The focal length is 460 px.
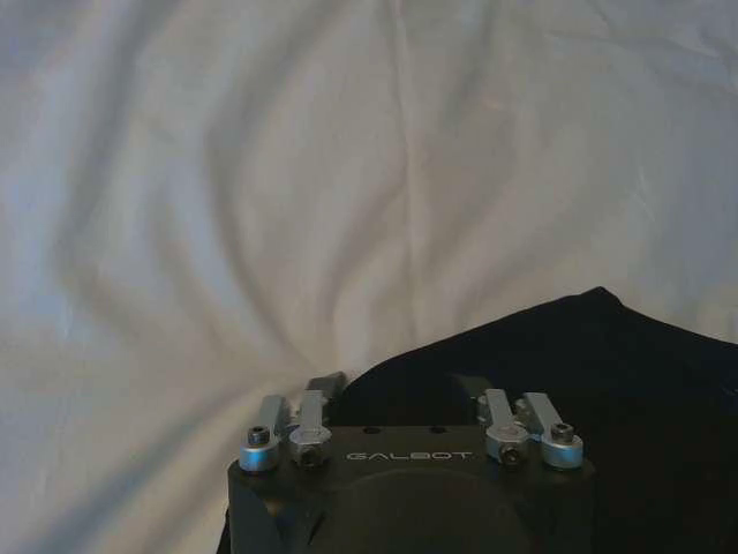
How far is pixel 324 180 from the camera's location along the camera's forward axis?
263 millimetres

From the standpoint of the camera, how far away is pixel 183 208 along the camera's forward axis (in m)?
0.233

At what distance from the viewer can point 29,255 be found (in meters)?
0.204

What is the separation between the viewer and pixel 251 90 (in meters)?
0.285

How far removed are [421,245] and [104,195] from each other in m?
0.166

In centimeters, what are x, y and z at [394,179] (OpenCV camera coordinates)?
(1.4, -6.2, 27.4)

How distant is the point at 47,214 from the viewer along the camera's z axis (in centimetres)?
21.6

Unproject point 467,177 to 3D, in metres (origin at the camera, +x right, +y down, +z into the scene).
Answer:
(0.062, -0.067, 0.291)

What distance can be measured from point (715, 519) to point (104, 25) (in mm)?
435

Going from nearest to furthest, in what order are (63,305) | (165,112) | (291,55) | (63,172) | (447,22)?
1. (63,305)
2. (63,172)
3. (165,112)
4. (291,55)
5. (447,22)

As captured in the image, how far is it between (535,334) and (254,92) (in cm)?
22.2

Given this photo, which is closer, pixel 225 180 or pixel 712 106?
pixel 225 180

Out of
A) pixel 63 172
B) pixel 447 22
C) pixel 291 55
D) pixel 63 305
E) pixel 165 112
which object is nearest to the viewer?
pixel 63 305

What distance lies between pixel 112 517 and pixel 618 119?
1.370ft

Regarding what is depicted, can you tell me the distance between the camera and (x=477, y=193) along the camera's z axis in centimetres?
28.6

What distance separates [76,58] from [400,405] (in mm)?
272

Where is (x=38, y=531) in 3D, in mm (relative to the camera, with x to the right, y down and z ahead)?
(-112, 84, 153)

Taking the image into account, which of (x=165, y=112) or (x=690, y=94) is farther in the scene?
(x=690, y=94)

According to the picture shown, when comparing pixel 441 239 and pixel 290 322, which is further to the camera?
pixel 441 239

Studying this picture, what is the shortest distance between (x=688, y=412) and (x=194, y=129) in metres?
0.314

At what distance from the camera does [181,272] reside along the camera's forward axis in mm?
215

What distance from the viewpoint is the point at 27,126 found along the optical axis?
0.776ft

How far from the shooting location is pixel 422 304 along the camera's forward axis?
240mm
